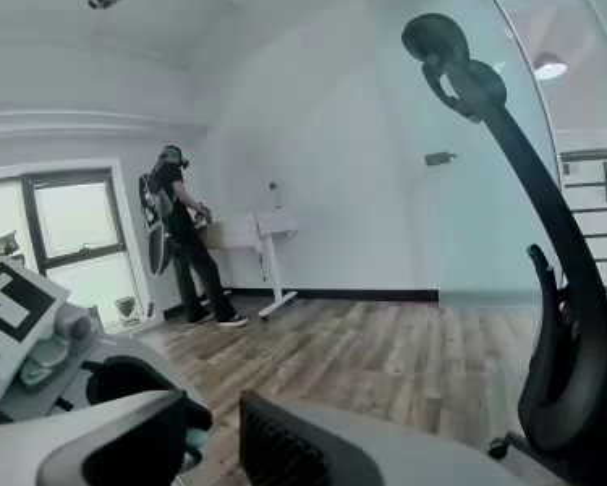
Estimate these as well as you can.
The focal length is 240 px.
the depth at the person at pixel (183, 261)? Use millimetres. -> approximately 2078 mm
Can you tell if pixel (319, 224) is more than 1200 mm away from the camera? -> yes
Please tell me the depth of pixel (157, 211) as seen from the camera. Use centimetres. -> approximately 177.9 cm
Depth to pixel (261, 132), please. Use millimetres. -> approximately 2331 mm
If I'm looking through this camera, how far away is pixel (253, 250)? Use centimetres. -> approximately 266.4 cm
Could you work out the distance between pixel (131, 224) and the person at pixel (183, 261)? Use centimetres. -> approximately 69.2 cm
